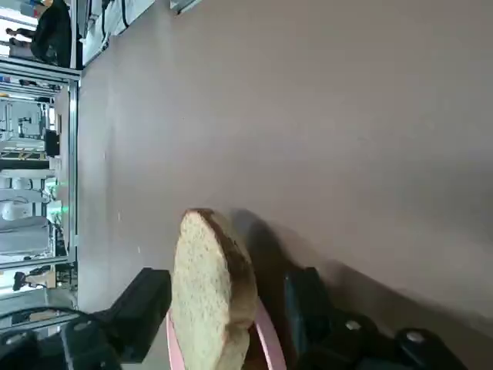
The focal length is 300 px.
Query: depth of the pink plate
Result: Close to 19.0 centimeters.
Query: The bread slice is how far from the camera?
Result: Looks like 19.6 centimeters.
